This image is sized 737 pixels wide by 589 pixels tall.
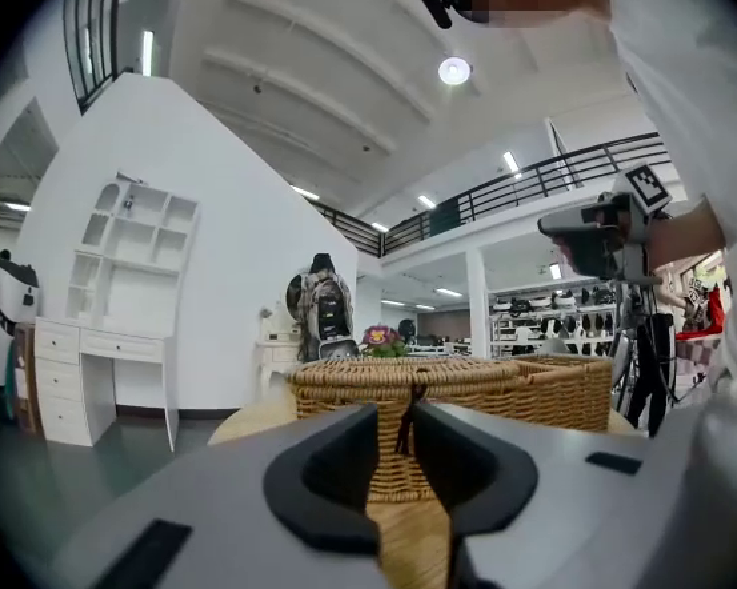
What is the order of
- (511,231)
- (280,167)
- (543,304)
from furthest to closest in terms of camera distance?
(280,167), (511,231), (543,304)

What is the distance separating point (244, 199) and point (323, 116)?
4.20m

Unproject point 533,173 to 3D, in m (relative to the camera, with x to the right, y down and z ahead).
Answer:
(2.934, -2.242, 2.630)

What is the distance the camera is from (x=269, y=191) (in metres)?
2.05

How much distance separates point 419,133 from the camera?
14.744 ft

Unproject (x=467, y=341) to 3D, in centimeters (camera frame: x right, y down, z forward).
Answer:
(382.8, 186.1, 715.6)

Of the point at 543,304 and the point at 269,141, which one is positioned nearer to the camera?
the point at 543,304

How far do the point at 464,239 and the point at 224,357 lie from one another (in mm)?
3850

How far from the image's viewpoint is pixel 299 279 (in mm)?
2168

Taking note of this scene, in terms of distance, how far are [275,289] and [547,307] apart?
3.48m

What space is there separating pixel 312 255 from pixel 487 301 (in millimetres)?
2700

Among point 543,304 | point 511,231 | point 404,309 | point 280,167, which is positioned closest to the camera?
point 543,304

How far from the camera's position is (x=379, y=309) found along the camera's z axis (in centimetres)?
637.5

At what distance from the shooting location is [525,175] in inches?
110.65

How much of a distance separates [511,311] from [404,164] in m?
4.78

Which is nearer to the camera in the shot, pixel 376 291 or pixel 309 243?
pixel 309 243

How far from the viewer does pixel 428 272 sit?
485.4 cm

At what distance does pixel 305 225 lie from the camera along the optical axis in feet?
7.56

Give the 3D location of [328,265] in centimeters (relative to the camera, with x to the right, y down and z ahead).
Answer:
(-35.2, -25.1, 175.6)

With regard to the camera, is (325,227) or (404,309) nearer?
(325,227)

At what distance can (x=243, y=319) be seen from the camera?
1.74 meters

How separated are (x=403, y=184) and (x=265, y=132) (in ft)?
13.28

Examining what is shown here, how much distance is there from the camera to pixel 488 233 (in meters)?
2.99
